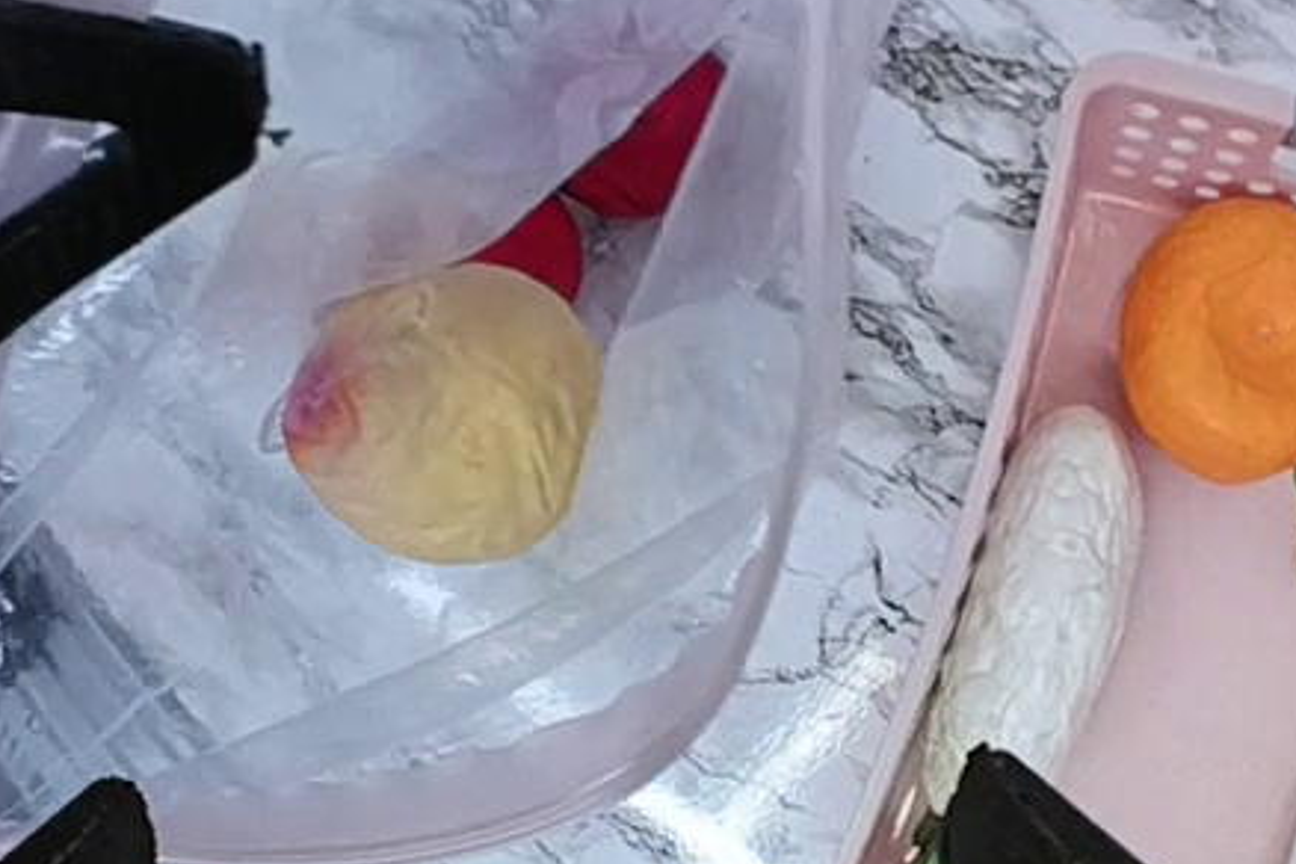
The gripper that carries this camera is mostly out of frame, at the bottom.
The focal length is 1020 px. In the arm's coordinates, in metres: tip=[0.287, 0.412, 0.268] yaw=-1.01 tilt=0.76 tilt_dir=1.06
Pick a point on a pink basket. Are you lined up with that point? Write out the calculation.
Pink basket: pixel (1238, 670)
Spot straight below the gripper: (853, 609)
Error right in the picture ≈ 0.131 m
Error up in the picture ≈ -0.028 m
Picture right, in the arm's axes = (cos(yaw), sin(yaw)) = (cos(-1.01), sin(-1.01)) = (0.532, -0.847)
Picture up, in the arm's axes = (-sin(yaw), cos(yaw)) = (0.847, 0.532)
Move = error right × picture right + error up × picture up = 0.131 × (0.532, -0.847) + (-0.028) × (0.847, 0.532) = (0.046, -0.126) m
Goal = tip + move = (0.287, 0.412) + (0.046, -0.126) = (0.333, 0.286) m
Distance to move = √(0.046² + (-0.126)²) = 0.134 m
Lined up (within 0.02 m)? 0.134 ≥ 0.02, so no
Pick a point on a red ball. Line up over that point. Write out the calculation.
Red ball: pixel (631, 181)
Spot straight below the gripper: (853, 609)
Error right in the picture ≈ -0.062 m
Error up in the picture ≈ 0.145 m
Picture right, in the arm's axes = (cos(yaw), sin(yaw)) = (cos(-1.01), sin(-1.01)) = (0.532, -0.847)
Picture up, in the arm's axes = (-sin(yaw), cos(yaw)) = (0.847, 0.532)
Move = error right × picture right + error up × picture up = -0.062 × (0.532, -0.847) + 0.145 × (0.847, 0.532) = (0.090, 0.130) m
Goal = tip + move = (0.287, 0.412) + (0.090, 0.130) = (0.377, 0.542) m
Distance to move = √(0.090² + 0.130²) = 0.158 m
Already lined up (within 0.02 m)? 0.158 ≥ 0.02, so no
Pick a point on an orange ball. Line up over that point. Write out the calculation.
Orange ball: pixel (1238, 315)
Spot straight below the gripper: (853, 609)
Error right in the picture ≈ 0.124 m
Error up in the picture ≈ 0.078 m
Picture right, in the arm's axes = (cos(yaw), sin(yaw)) = (cos(-1.01), sin(-1.01)) = (0.532, -0.847)
Picture up, in the arm's axes = (-sin(yaw), cos(yaw)) = (0.847, 0.532)
Move = error right × picture right + error up × picture up = 0.124 × (0.532, -0.847) + 0.078 × (0.847, 0.532) = (0.132, -0.064) m
Goal = tip + move = (0.287, 0.412) + (0.132, -0.064) = (0.419, 0.348) m
Distance to move = √(0.132² + (-0.064)²) = 0.147 m
Already lined up (within 0.02 m)? 0.147 ≥ 0.02, so no
